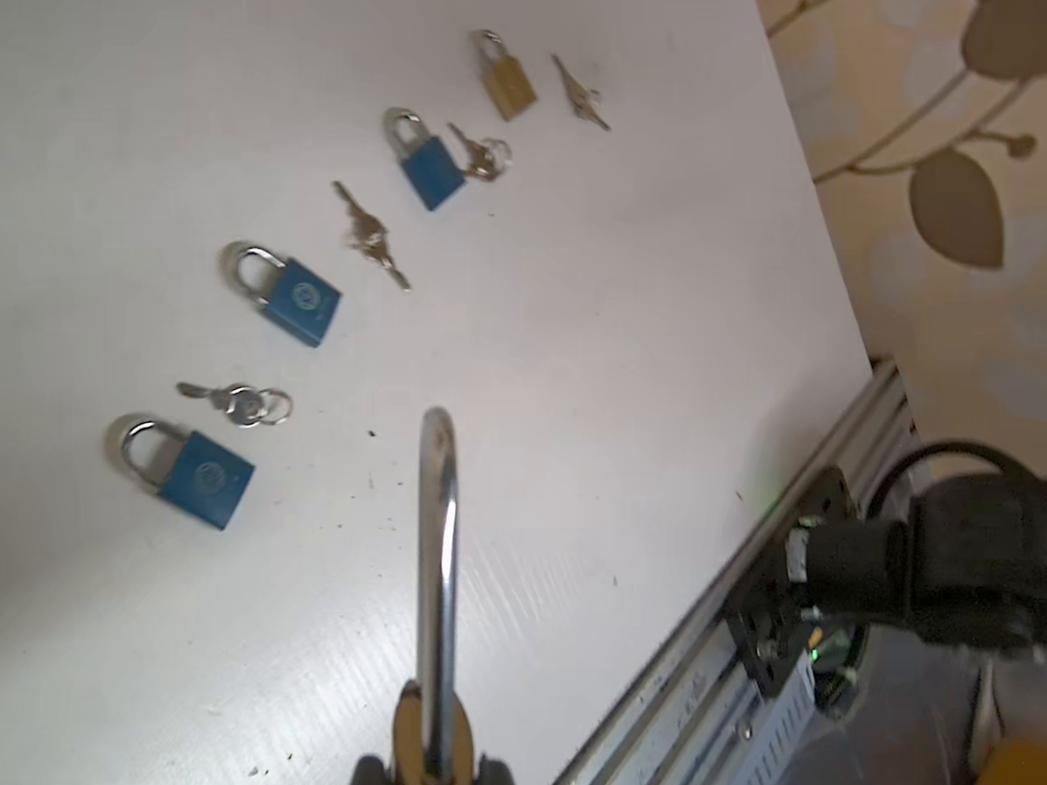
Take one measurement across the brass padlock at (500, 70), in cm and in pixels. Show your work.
Actual size ≈ 4.8 cm
Edge pixels: (481, 30), (521, 111)
Size in the image = √((521 - 481)² + (111 - 30)²) = 90 px
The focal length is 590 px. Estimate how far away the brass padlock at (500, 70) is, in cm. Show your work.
Distance from the camera = focal length × actual size / size in the image = 590 × 4.8 / 90 = 31.5 cm
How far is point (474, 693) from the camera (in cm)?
26.1
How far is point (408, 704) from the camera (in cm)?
9.1
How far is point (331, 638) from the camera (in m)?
0.23
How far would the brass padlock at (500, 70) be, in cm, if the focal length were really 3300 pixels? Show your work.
Distance from the camera = focal length × actual size / size in the image = 3300 × 4.8 / 90 = 176.0 cm
